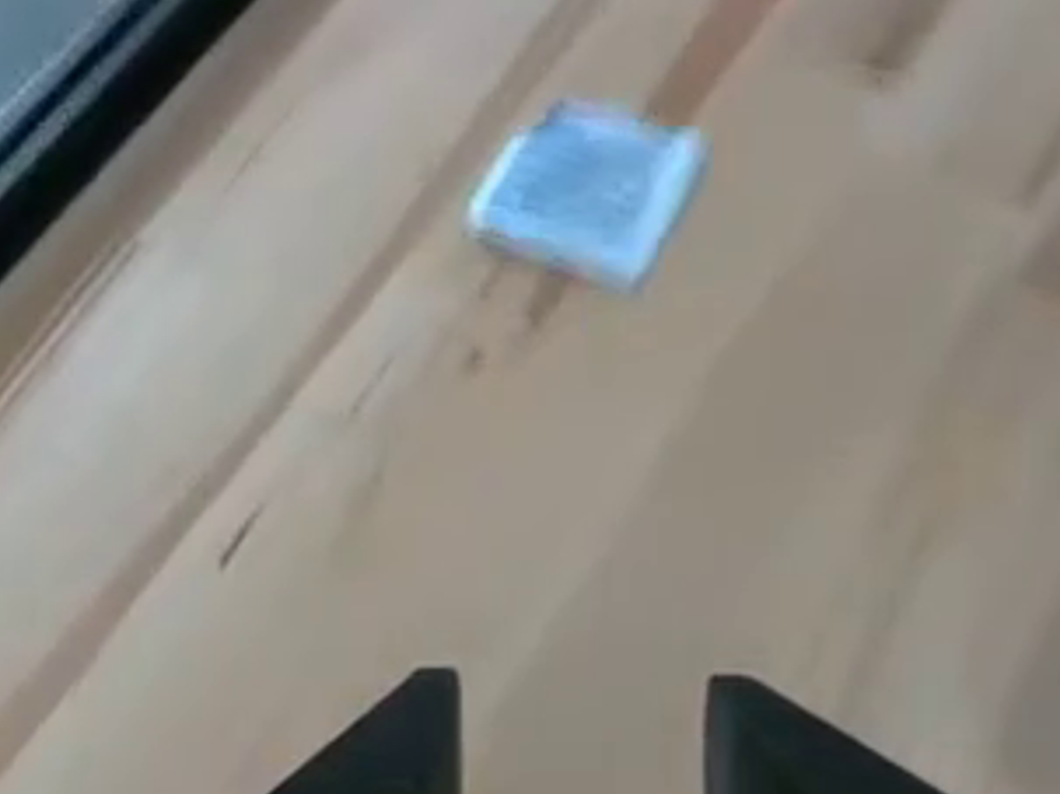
How far should the jaws open to grab the square white sachet at (585, 187), in inches?
Best guess: 2 inches.
